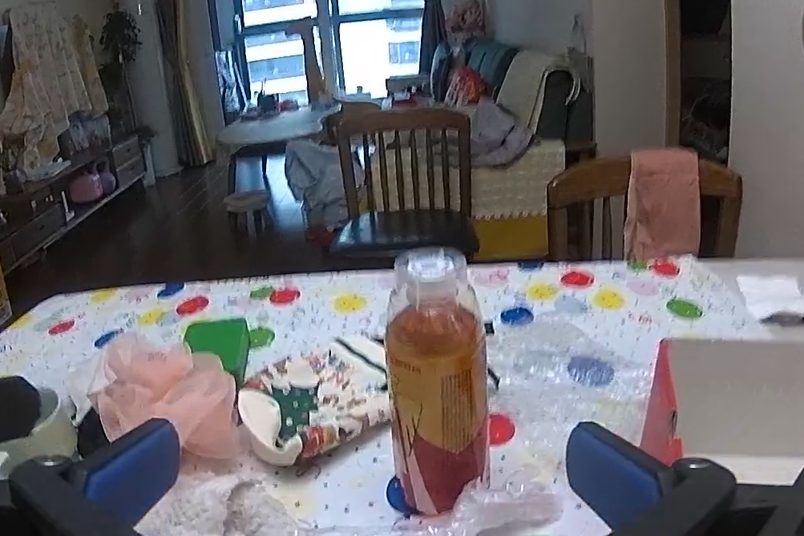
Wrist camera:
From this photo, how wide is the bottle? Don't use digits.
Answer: Six centimetres
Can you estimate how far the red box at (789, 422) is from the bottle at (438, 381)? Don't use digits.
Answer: Twenty-eight centimetres
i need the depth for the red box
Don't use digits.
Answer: Thirty-seven centimetres
